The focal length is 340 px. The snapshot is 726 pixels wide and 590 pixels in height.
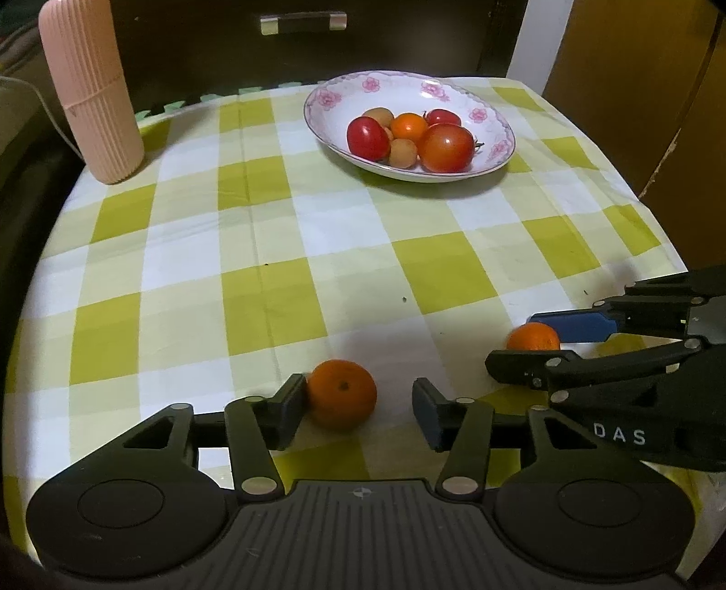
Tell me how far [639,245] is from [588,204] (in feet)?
0.22

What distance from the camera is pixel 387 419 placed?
164 mm

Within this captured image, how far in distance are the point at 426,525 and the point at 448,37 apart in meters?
0.46

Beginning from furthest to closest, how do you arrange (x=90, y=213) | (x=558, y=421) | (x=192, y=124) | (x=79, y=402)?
(x=192, y=124)
(x=90, y=213)
(x=79, y=402)
(x=558, y=421)

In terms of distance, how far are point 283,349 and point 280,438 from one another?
7.9 cm

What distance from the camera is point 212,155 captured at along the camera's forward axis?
263mm

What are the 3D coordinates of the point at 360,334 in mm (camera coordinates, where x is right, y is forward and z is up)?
(-1, 188, -22)

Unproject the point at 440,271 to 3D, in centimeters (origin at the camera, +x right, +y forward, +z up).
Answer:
(5.0, 21.7, 1.5)

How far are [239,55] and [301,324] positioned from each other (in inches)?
12.62

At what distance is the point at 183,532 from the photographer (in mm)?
42

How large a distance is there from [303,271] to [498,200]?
16.9cm

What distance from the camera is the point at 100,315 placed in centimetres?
17.3

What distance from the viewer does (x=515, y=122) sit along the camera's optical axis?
1.088ft

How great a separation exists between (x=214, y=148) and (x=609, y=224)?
1.229 feet

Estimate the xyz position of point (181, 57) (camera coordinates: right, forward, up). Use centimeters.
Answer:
(-20.0, 27.0, 26.6)

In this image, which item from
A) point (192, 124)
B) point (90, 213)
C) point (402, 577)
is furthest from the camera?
point (192, 124)

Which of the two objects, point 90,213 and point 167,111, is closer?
point 90,213

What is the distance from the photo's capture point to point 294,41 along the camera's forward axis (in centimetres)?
29.8

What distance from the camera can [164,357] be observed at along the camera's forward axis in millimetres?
166

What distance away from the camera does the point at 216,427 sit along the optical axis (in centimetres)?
8.8

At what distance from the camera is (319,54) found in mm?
319

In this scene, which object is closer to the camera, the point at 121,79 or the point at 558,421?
the point at 558,421
